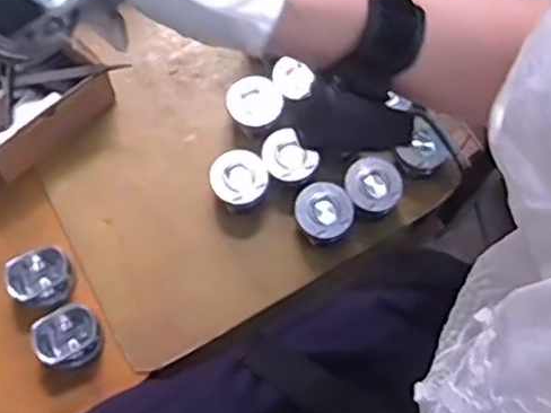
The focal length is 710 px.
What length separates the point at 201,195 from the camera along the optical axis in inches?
37.46

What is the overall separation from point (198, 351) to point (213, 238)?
142 mm

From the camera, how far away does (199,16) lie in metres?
0.321

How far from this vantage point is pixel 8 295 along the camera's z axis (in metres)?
0.894

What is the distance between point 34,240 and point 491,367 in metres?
0.742

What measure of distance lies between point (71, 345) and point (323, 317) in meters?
0.408

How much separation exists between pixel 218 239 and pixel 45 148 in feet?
0.895

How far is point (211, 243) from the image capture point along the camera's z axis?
0.940m

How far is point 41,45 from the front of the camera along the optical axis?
12.38 inches

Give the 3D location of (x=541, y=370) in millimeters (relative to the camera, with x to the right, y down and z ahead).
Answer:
(100, 61, 276)

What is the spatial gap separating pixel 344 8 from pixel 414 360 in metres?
0.279

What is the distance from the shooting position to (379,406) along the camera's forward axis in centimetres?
50.3

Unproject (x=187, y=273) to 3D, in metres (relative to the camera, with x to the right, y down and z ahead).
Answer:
(-0.113, 0.084, 0.931)

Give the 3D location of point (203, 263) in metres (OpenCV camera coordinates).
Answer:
(-0.093, 0.071, 0.935)

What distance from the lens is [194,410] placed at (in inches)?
23.72

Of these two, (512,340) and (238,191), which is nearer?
(512,340)

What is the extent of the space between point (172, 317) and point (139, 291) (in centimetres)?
5.4

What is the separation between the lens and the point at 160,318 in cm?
91.6

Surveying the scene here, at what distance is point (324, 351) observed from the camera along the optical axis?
0.565m
